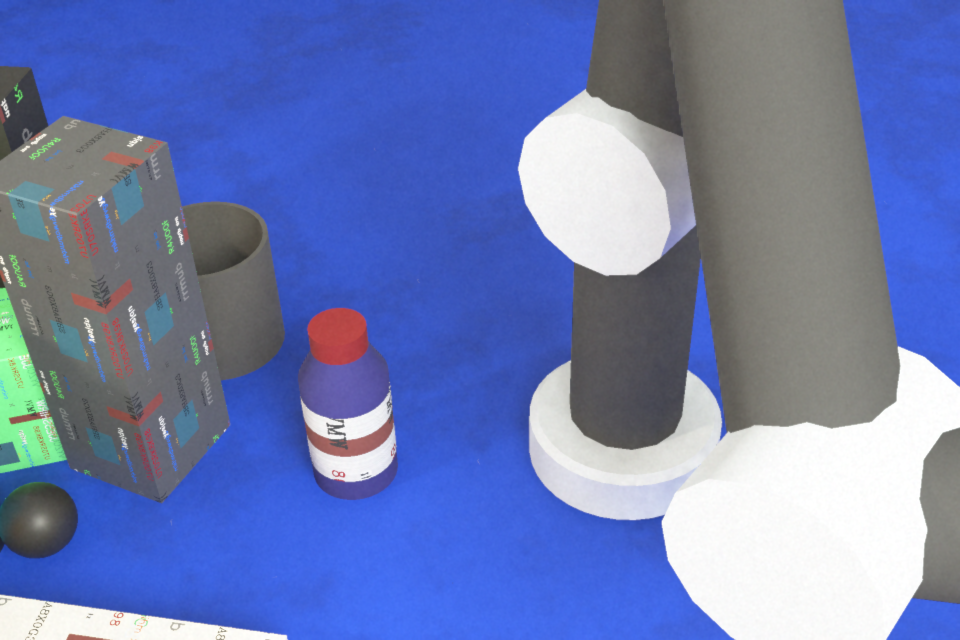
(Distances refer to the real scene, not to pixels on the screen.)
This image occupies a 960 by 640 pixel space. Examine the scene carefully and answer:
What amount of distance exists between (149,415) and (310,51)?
0.523 meters

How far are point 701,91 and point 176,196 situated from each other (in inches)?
11.67

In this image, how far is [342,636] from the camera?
0.595 metres

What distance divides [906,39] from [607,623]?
26.87 inches

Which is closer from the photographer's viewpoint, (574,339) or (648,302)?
(648,302)

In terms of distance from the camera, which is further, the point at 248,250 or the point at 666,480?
the point at 248,250

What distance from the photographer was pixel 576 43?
1.065 m

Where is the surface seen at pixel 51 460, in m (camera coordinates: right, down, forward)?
(-0.245, 0.080, 0.688)

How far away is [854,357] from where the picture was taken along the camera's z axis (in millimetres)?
394

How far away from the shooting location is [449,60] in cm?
104.7

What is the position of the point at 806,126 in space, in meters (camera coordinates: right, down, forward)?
(0.109, -0.064, 0.399)

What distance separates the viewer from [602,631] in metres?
0.593

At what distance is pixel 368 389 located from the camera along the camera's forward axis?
0.619 m

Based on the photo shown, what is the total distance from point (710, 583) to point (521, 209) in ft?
1.608

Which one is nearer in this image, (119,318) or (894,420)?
(894,420)

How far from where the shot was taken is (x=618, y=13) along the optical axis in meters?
0.486

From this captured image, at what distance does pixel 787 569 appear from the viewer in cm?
38.6

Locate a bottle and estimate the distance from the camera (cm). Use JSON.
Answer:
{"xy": [347, 407], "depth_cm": 61.7}
